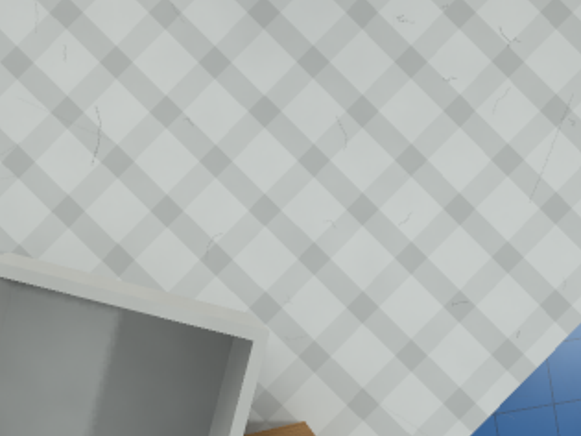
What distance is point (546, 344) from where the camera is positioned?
0.28 meters

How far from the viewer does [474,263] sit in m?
0.27

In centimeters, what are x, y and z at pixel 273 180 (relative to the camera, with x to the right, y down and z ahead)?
(-0.7, -1.4, 26.0)

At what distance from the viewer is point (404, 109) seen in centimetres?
27.0

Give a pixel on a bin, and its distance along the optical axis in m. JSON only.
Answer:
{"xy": [93, 414], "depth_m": 0.241}

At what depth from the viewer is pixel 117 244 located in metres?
0.25

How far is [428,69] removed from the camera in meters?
0.27

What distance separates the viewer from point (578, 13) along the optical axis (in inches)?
11.17

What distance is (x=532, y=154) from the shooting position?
278mm

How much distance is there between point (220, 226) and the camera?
0.26 m
